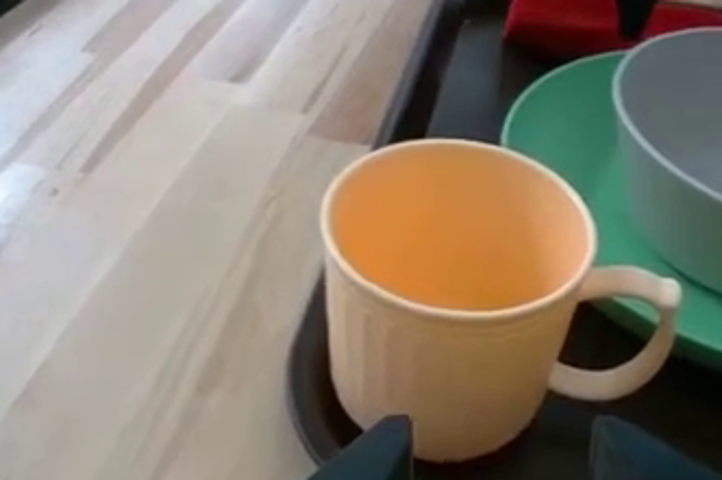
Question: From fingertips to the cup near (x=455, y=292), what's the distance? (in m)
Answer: approx. 0.178 meters

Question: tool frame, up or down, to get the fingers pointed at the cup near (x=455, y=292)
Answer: down

